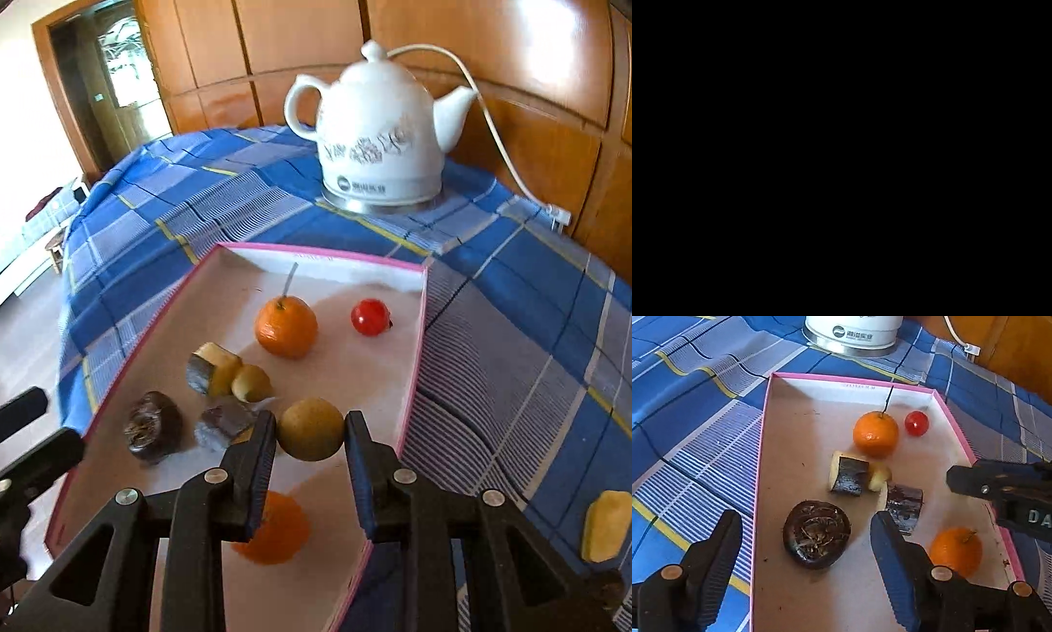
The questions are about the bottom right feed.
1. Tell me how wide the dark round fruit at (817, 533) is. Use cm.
4.2 centimeters
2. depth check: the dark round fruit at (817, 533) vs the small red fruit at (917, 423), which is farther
the small red fruit
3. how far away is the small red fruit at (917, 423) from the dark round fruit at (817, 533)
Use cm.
16.2 centimeters
